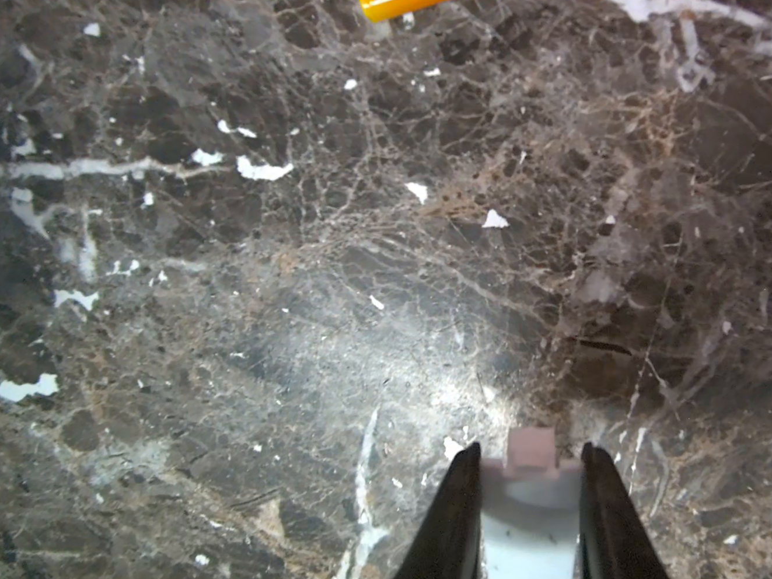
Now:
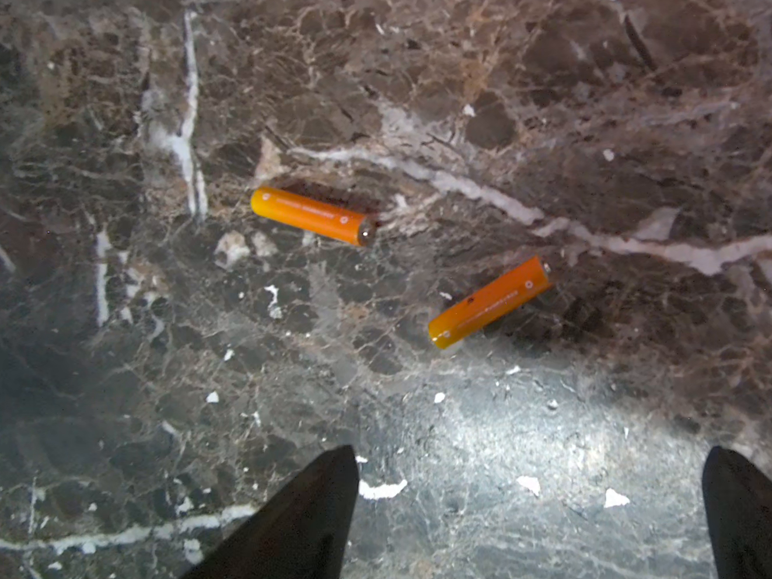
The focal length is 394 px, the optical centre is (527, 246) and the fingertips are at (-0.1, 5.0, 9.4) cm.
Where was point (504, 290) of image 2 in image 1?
out of view
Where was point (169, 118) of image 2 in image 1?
out of view
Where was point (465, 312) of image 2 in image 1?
out of view
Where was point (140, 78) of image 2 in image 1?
out of view
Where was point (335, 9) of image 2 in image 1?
out of view
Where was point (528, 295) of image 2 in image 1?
out of view
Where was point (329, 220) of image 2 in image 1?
out of view
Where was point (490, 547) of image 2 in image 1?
[361, 249]
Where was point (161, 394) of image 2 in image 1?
[28, 12]
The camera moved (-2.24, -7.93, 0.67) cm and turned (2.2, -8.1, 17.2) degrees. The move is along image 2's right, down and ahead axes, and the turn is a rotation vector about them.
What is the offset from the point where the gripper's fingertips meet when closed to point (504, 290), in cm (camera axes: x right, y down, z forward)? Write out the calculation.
Match in image 1: out of view, so can't triangulate
Depth by eye: about 11.9 cm
Right of the camera = (x - centre x) * depth / focal length = (504 - 527) * 11.9 / 394 = -0.7 cm
Down from the camera = (y - centre y) * depth / focal length = (290 - 246) * 11.9 / 394 = 1.3 cm
Offset = (right, down, depth) - fingertips = (-0.7, 1.3, 11.9) - (-0.1, 5.0, 9.4) = (-0.6, -3.7, 2.5) cm
Is that point where the fingertips would close? no
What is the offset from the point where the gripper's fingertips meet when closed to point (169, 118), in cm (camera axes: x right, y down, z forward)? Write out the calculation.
Match in image 1: out of view, so can't triangulate
Depth by eye: about 15.3 cm
Right of the camera: about -13.9 cm
Down from the camera: about -4.7 cm
Offset = (right, down, depth) - fingertips = (-13.9, -4.7, 15.3) - (-0.1, 5.0, 9.4) = (-13.8, -9.7, 5.9) cm
Is that point where the fingertips would close? no
